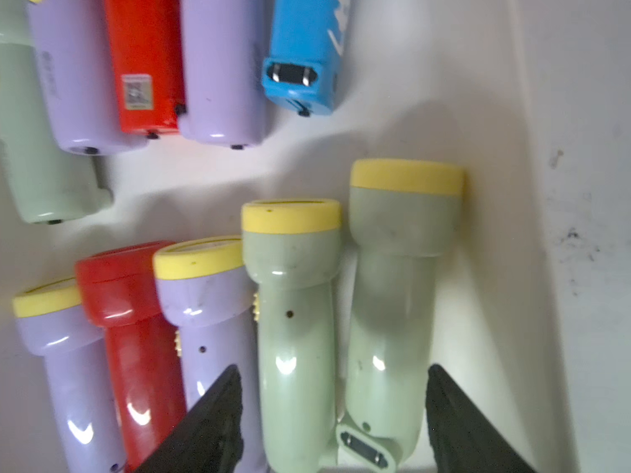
The forward offset of the red flashlight at (114, 275) from the gripper's fingertips along the gripper's pointing direction is 4.6 cm.
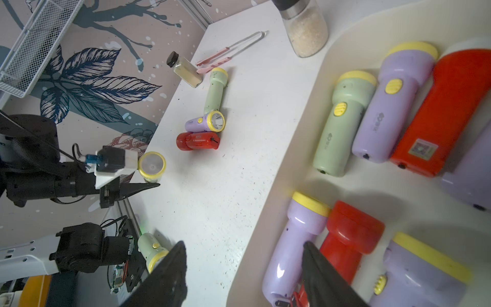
The forward offset of the red flashlight at (190, 141) from the gripper's fingertips along the gripper's pointing direction is 31.5 cm.
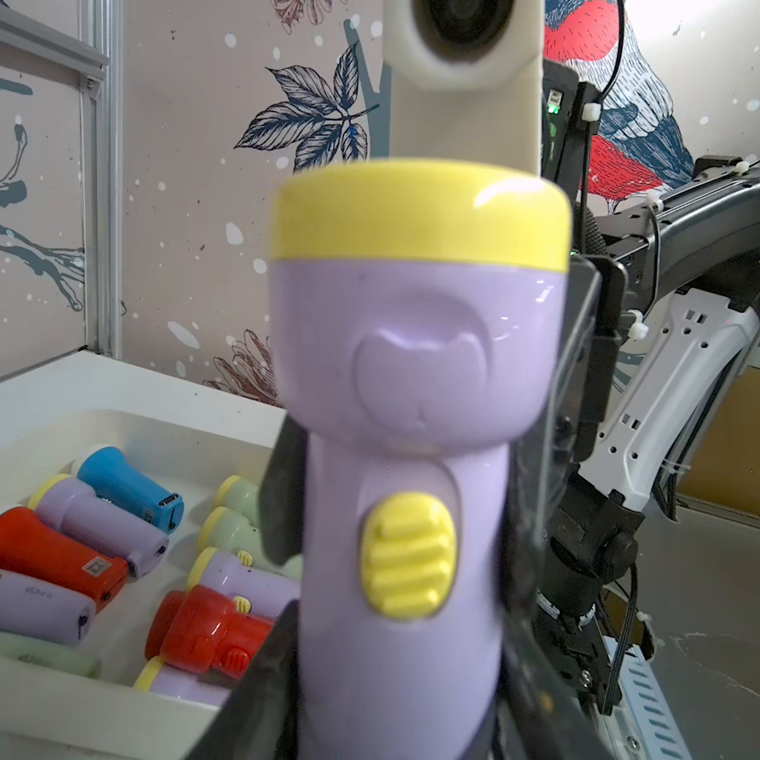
The forward offset of the red flashlight at (9, 536) from the gripper's fingertips along the gripper's pointing direction is 18.6 cm.
